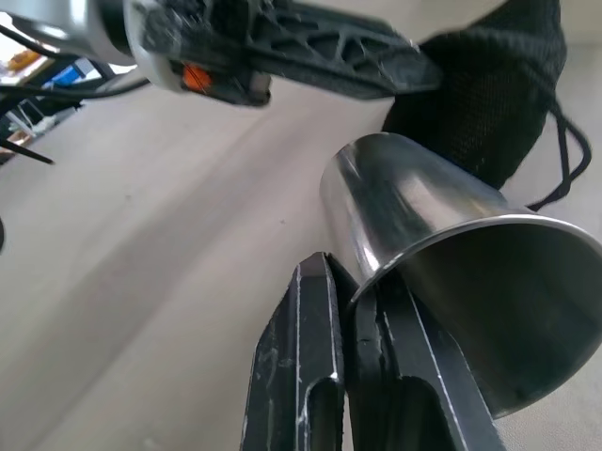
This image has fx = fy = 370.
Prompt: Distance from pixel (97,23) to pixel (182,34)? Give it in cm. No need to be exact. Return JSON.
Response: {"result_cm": 5}

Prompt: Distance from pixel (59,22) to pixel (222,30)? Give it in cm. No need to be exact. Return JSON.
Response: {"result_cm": 8}

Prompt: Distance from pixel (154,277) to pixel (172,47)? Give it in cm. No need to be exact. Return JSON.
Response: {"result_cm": 15}

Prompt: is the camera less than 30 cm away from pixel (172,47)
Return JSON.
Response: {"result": true}

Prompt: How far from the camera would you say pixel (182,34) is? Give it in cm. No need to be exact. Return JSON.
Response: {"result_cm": 13}

